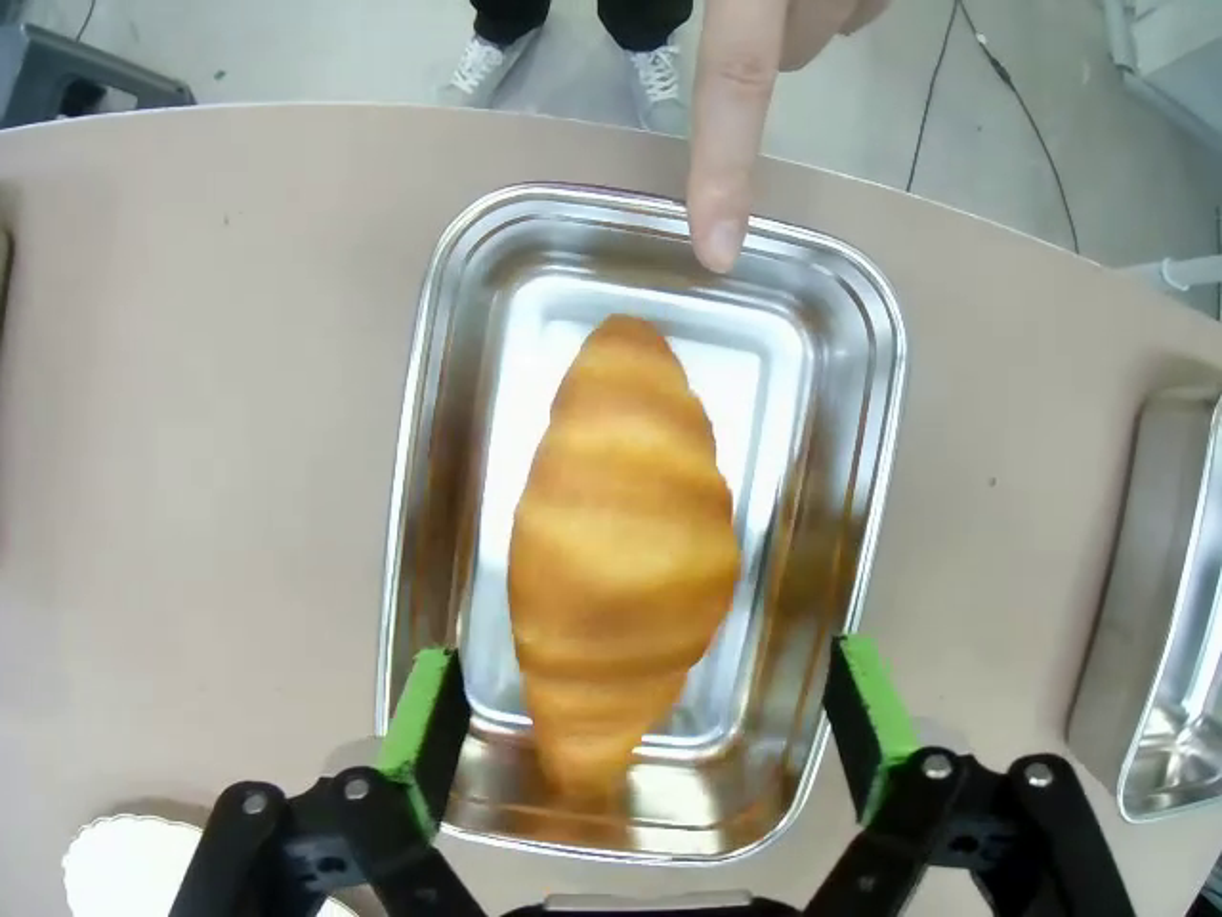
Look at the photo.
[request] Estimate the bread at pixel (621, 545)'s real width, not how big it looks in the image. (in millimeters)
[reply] 63 millimeters
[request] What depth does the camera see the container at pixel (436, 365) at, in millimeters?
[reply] 172 millimeters
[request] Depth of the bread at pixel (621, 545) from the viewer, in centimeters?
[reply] 17.2 centimeters
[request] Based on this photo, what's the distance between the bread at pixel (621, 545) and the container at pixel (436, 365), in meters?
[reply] 0.066 meters
